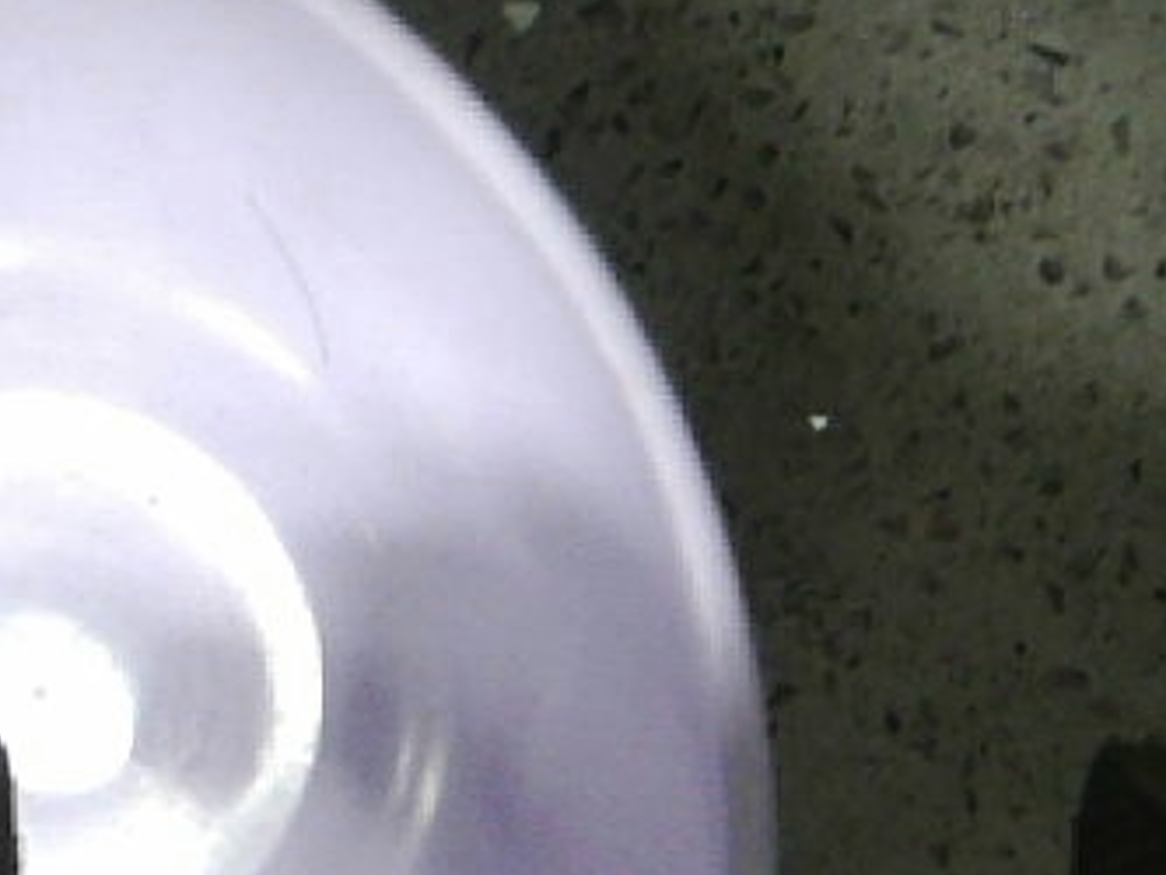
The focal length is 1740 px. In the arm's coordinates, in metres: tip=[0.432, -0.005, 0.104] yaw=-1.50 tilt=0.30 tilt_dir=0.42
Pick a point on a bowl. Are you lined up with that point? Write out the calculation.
Bowl: pixel (141, 348)
Spot straight below the gripper: (572, 819)
Gap right in the image ≈ -0.042 m
Gap up in the image ≈ 0.034 m
Image right, in the arm's axes = (cos(yaw), sin(yaw)) = (cos(-1.50), sin(-1.50)) = (0.071, -0.997)
Image up, in the arm's axes = (-sin(yaw), cos(yaw)) = (0.997, 0.071)
Move = gap right * image right + gap up * image up = -0.042 * (0.071, -0.997) + 0.034 * (0.997, 0.071) = (0.031, 0.044) m
Goal = tip + move = (0.432, -0.005) + (0.031, 0.044) = (0.463, 0.039) m
Length of the move = sqrt(0.031^2 + 0.044^2) = 0.054 m
Lined up (within 0.02 m)? 0.054 >= 0.02, so no
